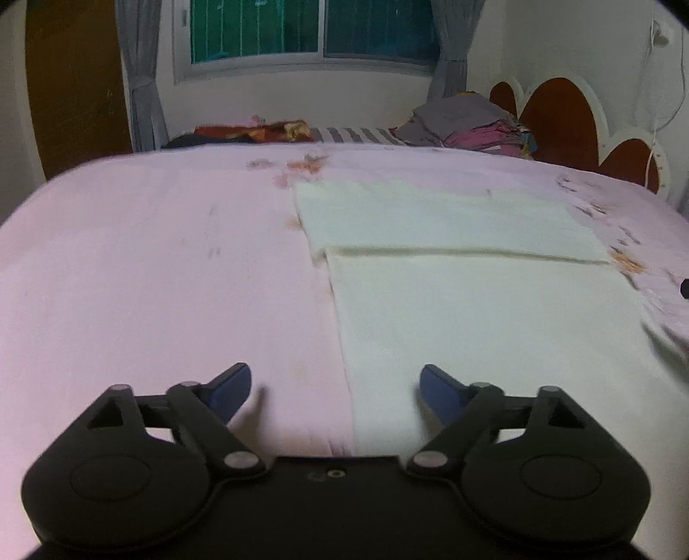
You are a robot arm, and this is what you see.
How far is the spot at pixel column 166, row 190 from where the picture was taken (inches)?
14.6 inches.
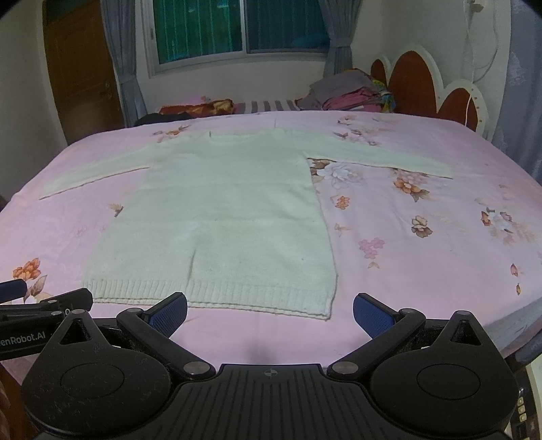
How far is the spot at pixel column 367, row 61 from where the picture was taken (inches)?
66.8 inches.
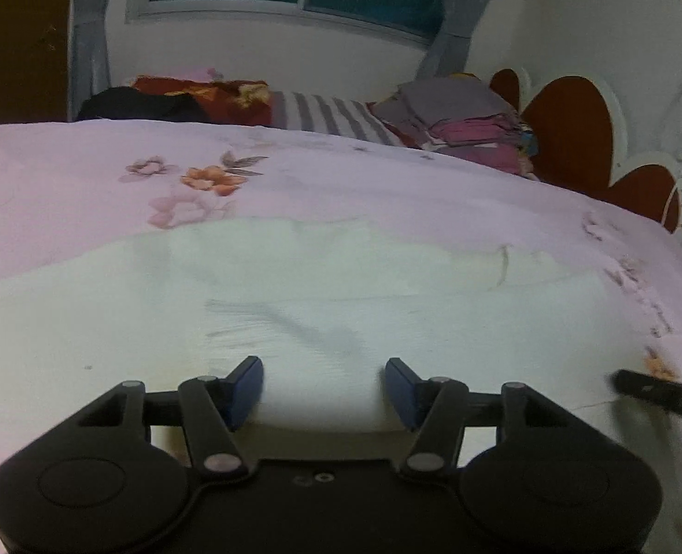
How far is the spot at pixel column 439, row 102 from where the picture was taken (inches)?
51.3 inches.
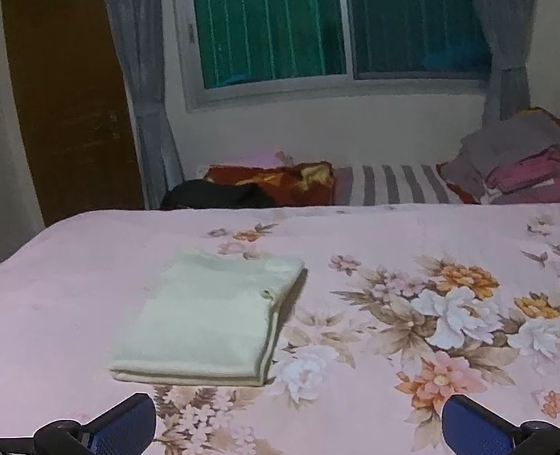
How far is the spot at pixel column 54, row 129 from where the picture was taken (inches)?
92.1 inches.
